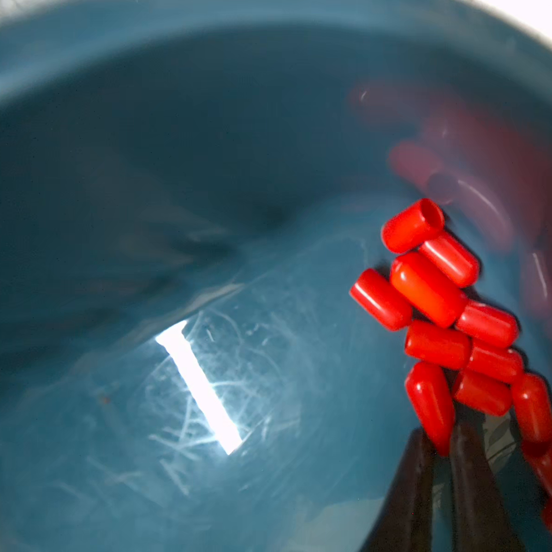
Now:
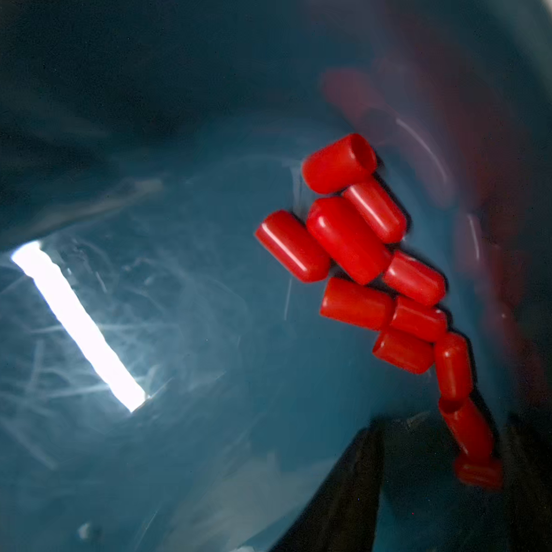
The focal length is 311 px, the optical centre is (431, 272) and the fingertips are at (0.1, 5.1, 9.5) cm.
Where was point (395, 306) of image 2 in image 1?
[471, 349]
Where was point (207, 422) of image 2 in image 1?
[310, 466]
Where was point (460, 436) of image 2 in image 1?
[549, 483]
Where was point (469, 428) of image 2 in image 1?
out of view
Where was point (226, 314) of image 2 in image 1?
[323, 366]
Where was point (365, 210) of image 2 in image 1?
[440, 261]
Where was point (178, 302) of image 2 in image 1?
[287, 358]
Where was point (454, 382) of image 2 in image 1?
[536, 424]
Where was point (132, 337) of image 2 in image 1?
[253, 390]
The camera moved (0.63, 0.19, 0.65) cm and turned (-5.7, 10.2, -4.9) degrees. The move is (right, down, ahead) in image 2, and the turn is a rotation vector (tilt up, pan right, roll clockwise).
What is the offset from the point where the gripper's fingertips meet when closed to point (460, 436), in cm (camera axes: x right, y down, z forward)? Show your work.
Match in image 1: (549, 483)
Lens distortion: small
With the camera's turn undone = (549, 483) rotated by (5.7, -10.2, 4.9) degrees = (469, 439)
Parallax in x = 469 - 460 = 9 px, too small to triangulate
Estimated depth: about 10.7 cm
Right of the camera: about 1.0 cm
Down from the camera: about 5.3 cm
Offset = (right, down, depth) - fingertips = (1.0, 5.3, 10.7) - (0.1, 5.1, 9.5) = (0.9, 0.2, 1.2) cm
Is that point where the fingertips would close? maybe
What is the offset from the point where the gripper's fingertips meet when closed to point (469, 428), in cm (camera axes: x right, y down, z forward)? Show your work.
Match in image 1: out of view, so can't triangulate
Estimated depth: about 10.6 cm
Right of the camera: about 1.3 cm
Down from the camera: about 5.0 cm
Offset = (right, down, depth) - fingertips = (1.3, 5.0, 10.6) - (0.1, 5.1, 9.5) = (1.2, -0.1, 1.1) cm
Is that point where the fingertips would close? maybe
